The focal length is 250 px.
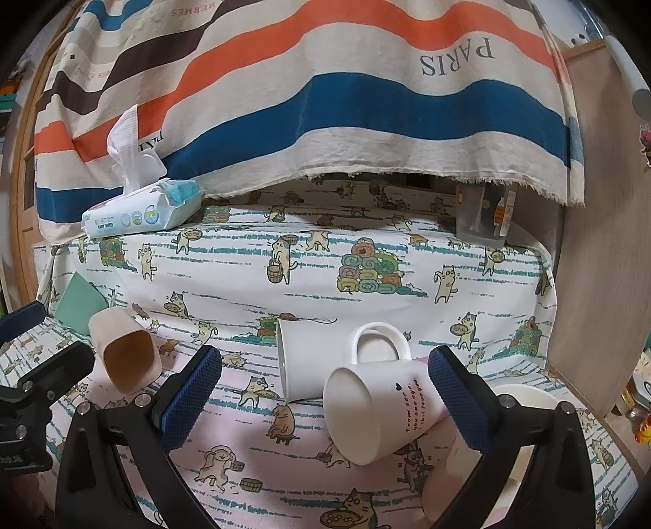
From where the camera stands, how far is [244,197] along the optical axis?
41.9 centimetres

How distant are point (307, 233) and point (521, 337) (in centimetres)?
37.7

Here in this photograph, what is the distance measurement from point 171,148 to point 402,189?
0.408 meters

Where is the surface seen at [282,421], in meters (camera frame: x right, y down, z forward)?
(-0.039, 0.134, 0.199)

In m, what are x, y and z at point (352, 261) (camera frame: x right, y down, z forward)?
(0.031, -0.014, 0.280)

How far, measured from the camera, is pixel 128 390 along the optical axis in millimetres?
192

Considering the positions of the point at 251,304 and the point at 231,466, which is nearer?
the point at 231,466

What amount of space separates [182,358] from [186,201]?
22.1cm

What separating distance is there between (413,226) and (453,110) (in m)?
0.180

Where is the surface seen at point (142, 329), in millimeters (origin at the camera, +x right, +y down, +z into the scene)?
(-195, 58, 209)

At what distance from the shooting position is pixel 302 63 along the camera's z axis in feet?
0.692

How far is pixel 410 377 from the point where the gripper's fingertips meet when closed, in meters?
0.077

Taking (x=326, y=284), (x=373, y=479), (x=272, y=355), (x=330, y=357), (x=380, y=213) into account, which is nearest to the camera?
(x=373, y=479)

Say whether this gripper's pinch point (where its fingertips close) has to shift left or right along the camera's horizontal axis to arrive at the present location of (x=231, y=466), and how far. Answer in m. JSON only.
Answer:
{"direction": "left", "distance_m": 0.075}

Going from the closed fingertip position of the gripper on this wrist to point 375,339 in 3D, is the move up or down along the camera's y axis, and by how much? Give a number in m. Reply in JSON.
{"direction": "down", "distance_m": 0.023}

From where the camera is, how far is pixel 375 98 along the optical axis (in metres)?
0.209

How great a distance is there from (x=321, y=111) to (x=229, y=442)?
1.042ft

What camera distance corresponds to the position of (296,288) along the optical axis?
0.282 metres

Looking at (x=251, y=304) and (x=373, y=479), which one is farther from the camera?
(x=251, y=304)

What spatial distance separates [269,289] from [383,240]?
143 mm

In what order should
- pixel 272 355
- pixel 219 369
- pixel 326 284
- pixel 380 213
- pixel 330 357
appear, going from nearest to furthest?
pixel 219 369, pixel 330 357, pixel 326 284, pixel 272 355, pixel 380 213

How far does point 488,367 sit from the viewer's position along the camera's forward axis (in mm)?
300

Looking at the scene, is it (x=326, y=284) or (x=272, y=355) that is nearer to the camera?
(x=326, y=284)

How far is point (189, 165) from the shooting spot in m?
0.327

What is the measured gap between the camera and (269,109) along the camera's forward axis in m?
0.265

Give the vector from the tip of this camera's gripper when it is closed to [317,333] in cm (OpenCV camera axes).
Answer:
(-0.9, 1.6, 8.6)

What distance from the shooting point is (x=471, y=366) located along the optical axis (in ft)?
0.990
